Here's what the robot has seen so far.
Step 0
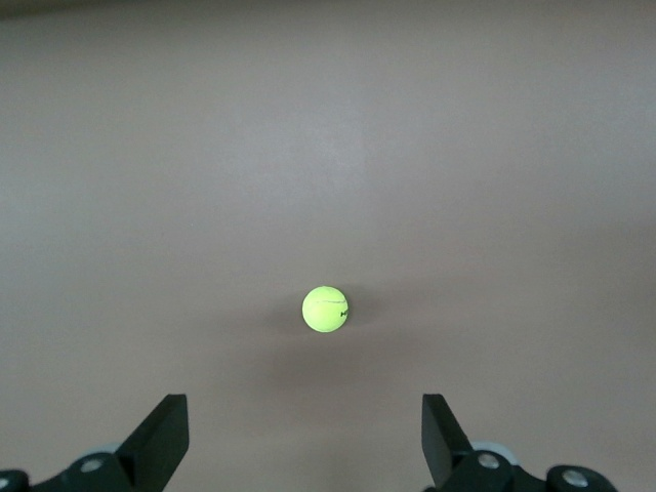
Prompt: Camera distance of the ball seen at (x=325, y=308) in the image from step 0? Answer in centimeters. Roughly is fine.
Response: 55

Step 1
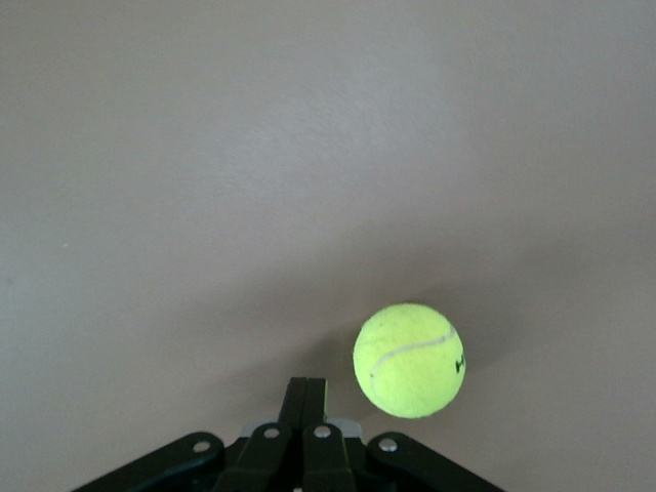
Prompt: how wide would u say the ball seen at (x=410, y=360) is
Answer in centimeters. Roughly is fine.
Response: 6

